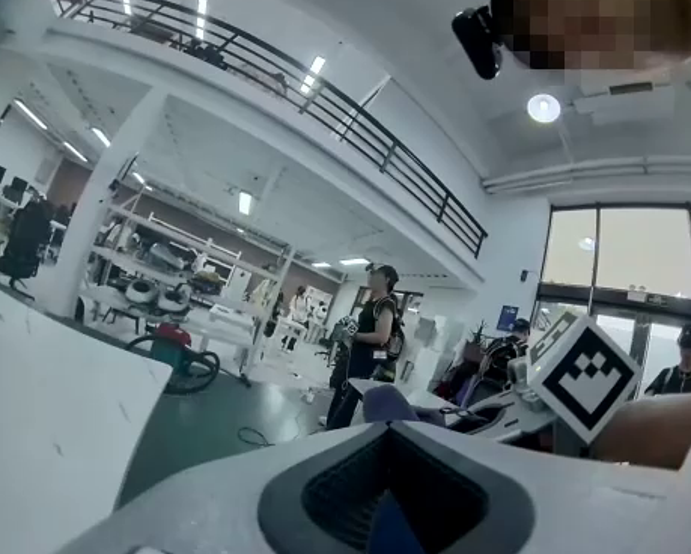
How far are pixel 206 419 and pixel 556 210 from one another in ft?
20.059

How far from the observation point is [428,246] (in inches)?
132.00

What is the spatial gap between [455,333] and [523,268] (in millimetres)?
1795

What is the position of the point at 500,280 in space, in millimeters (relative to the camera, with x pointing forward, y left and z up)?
(3667, -2902, 6)

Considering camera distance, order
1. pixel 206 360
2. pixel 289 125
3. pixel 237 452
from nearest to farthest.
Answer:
pixel 237 452 < pixel 206 360 < pixel 289 125

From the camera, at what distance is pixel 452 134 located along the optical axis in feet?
12.808

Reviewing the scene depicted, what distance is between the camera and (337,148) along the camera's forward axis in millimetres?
2580

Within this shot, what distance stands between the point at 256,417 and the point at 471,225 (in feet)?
15.860

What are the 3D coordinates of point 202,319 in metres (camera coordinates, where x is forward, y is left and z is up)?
(2.643, 1.779, -0.474)

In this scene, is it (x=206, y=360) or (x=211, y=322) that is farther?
(x=211, y=322)

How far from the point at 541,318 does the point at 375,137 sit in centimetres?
398.9

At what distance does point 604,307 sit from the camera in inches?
81.41

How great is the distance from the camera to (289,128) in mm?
2401

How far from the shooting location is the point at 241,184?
415.1cm

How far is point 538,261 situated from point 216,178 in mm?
6256

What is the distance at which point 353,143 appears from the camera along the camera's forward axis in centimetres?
299.8

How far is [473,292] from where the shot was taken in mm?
4056

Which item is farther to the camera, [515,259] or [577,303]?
[515,259]

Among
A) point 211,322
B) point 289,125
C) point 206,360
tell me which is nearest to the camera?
point 206,360

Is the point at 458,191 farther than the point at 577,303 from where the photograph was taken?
Yes

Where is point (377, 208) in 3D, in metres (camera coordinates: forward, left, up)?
(2.944, -0.393, 0.904)

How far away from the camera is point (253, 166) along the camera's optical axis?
3.389 m

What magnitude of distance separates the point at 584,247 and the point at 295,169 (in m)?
4.760
